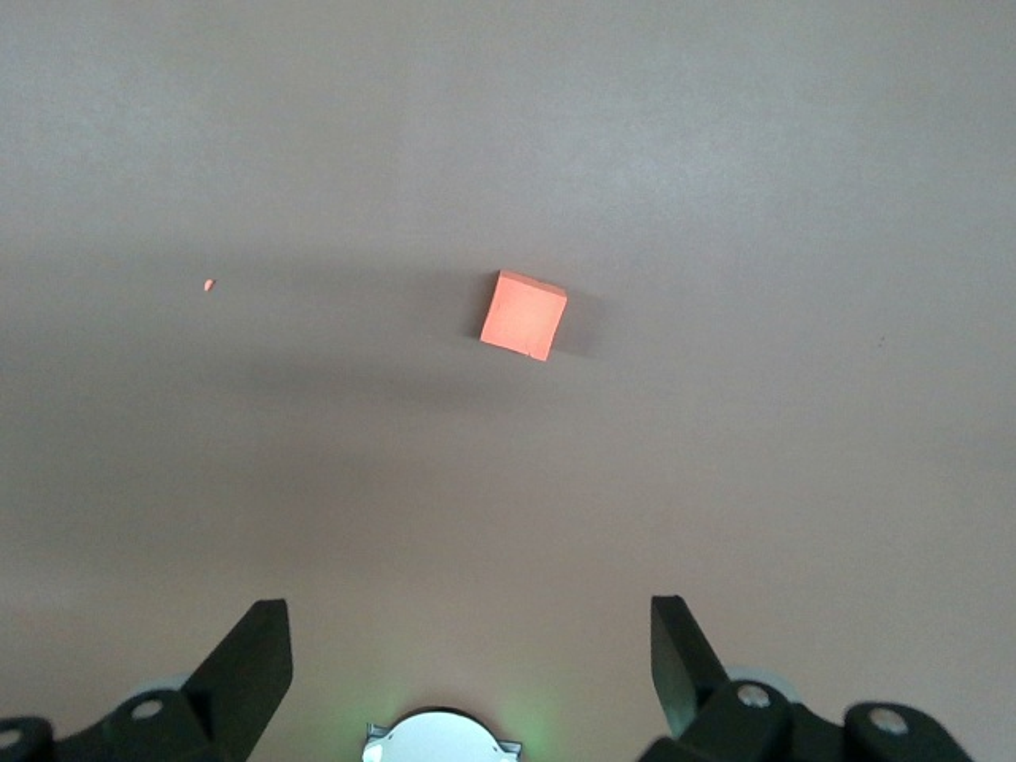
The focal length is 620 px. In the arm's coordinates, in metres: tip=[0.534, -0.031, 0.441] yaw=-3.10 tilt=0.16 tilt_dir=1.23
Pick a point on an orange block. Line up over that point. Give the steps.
Orange block: pixel (527, 315)
Spot straight below the gripper: (521, 333)
Error right in the image ≈ 0.006 m
Error up in the image ≈ 0.016 m
Image right, in the arm's axes = (cos(yaw), sin(yaw)) = (cos(-3.10), sin(-3.10)) = (-0.999, -0.042)
Image up, in the arm's axes = (-sin(yaw), cos(yaw)) = (0.042, -0.999)
Move = error right × image right + error up × image up = 0.006 × (-0.999, -0.042) + 0.016 × (0.042, -0.999) = (-0.005, -0.016) m
Goal = tip + move = (0.534, -0.031) + (-0.005, -0.016) = (0.529, -0.047) m
Distance to move = √((-0.005)² + (-0.016)²) = 0.017 m
Lined up to begin with (within 0.02 m)? 0.017 < 0.02, so yes
